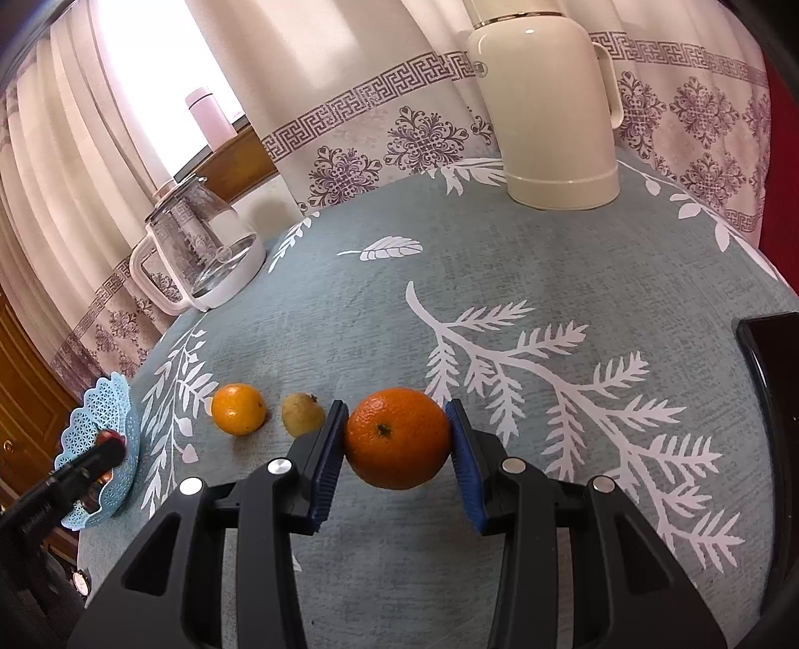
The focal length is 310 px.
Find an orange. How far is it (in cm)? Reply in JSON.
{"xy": [398, 431], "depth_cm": 9.7}
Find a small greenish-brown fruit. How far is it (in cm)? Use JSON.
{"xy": [303, 415], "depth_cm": 16.2}
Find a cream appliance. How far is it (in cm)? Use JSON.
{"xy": [212, 253], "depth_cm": 39.9}
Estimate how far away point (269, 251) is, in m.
0.459
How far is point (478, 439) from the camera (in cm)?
9.2
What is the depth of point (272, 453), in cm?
17.4
